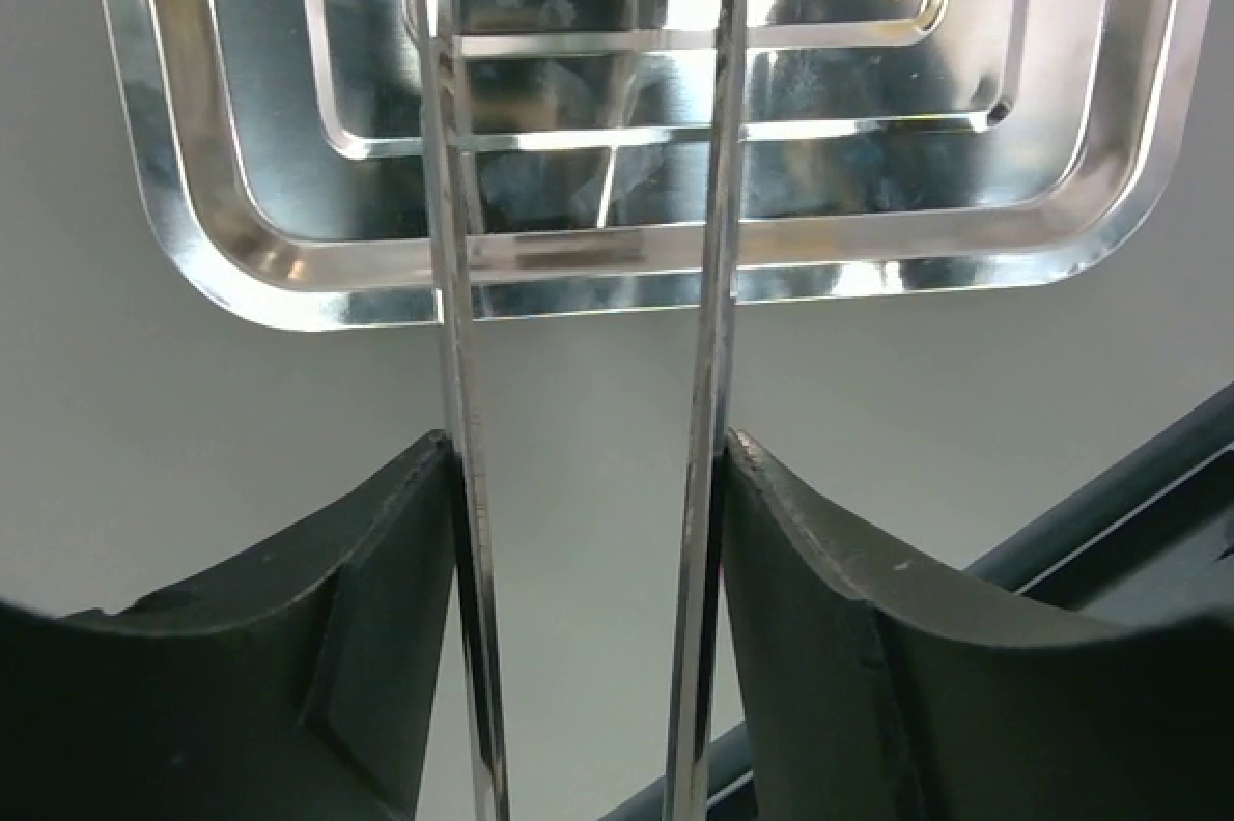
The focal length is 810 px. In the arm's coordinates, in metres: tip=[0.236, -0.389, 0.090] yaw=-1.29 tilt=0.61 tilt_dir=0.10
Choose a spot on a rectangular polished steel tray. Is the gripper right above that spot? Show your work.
Rectangular polished steel tray: at (177, 200)
Spot straight below the gripper: (555, 342)
Error right in the picture ≈ -0.090 m
Error up in the picture ≈ 0.042 m
Picture right, in the arm's axes = (cos(yaw), sin(yaw)) = (cos(-1.29), sin(-1.29)) = (0.277, -0.961)
Picture up, in the arm's axes = (-sin(yaw), cos(yaw)) = (0.961, 0.277)
Move = error right × picture right + error up × picture up = -0.090 × (0.277, -0.961) + 0.042 × (0.961, 0.277) = (0.015, 0.098) m
Target = tip + move = (0.236, -0.389) + (0.015, 0.098) = (0.251, -0.291) m
Distance to move = √(0.015² + 0.098²) = 0.099 m
Lined up (within 0.02 m)? 0.099 ≥ 0.02, so no
